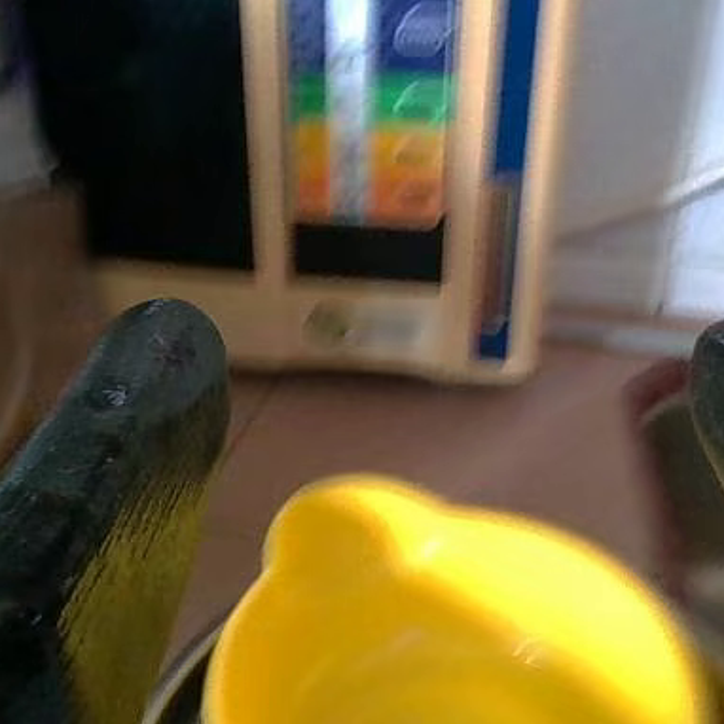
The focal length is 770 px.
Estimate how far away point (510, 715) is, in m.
0.206
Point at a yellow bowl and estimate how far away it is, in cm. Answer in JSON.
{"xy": [417, 641], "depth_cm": 22.0}
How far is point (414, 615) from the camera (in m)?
0.223
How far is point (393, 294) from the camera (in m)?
0.350
